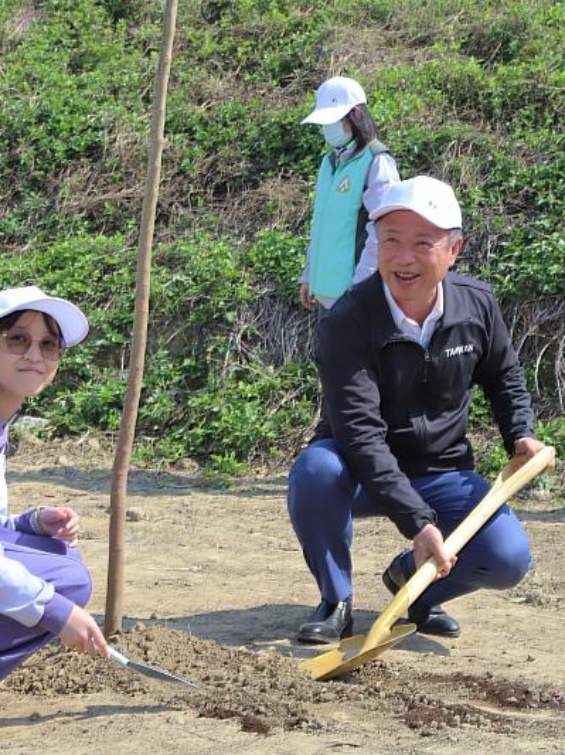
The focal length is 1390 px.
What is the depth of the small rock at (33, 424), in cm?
822.7
